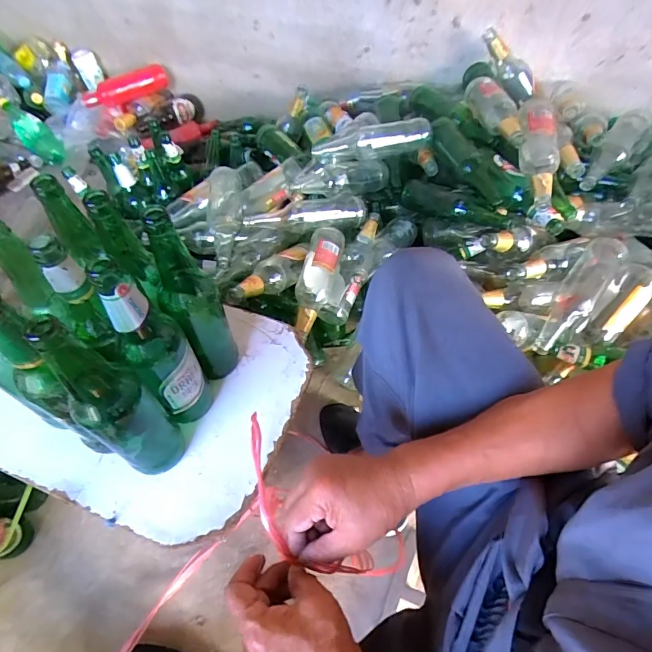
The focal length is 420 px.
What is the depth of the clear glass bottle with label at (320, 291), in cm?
81.4
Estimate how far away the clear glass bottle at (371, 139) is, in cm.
90.8
